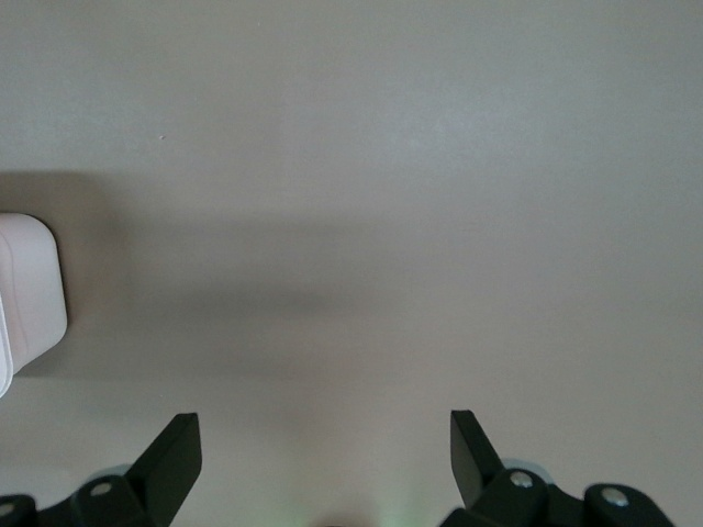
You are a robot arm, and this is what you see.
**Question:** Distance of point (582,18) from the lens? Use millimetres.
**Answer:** I'd say 490 millimetres.

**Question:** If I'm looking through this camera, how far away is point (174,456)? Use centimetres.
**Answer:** The depth is 12.8 centimetres.

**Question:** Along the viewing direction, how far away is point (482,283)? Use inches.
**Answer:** Approximately 22.3 inches.

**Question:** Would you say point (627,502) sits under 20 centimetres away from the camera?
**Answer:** yes

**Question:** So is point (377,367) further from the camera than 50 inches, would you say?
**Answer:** no

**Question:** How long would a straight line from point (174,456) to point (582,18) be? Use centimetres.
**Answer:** I get 59.5 centimetres.

